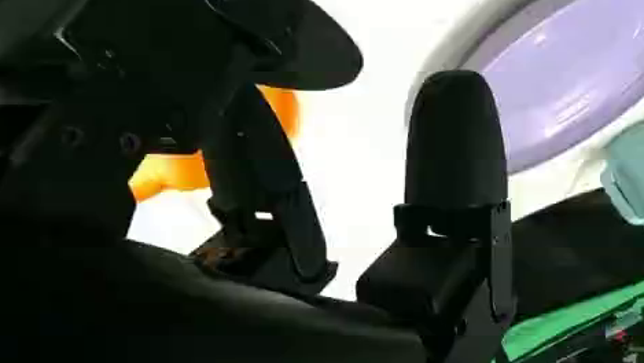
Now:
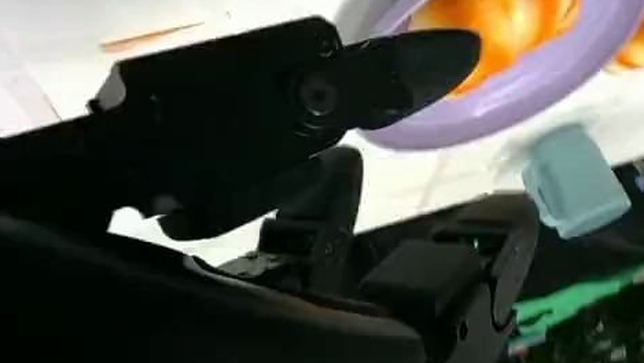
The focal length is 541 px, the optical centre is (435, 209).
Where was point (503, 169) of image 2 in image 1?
[580, 171]
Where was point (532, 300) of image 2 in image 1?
[624, 287]
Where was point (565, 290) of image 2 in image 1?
out of view
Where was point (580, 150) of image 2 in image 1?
out of view
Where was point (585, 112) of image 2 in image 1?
out of view
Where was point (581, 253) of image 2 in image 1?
out of view
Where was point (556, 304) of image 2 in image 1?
out of view
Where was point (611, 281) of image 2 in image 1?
out of view
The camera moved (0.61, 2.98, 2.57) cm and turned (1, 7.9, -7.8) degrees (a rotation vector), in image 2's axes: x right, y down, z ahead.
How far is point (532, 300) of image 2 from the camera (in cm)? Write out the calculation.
In image 1: (624, 287)
Lens distortion: small
Without the rotation = (624, 287) rotated by (-1, -7.9, 7.8) degrees = (532, 313)
Parallax in y = 313 − 300 = 13 px
Pixels from centre = 313 − 209 = 104 px
Depth = (focal length × move down − pixels from centre × move ahead) / parallax = (541 × 2.98 − 104 × 2.57) / 13 = (1612.18 − 267.28) / 13 = 1344.9 / 13 = 103.5 cm
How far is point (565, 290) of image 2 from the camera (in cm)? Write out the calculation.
In image 1: out of view, so can't triangulate
Depth by eye ≈ 105.6 cm
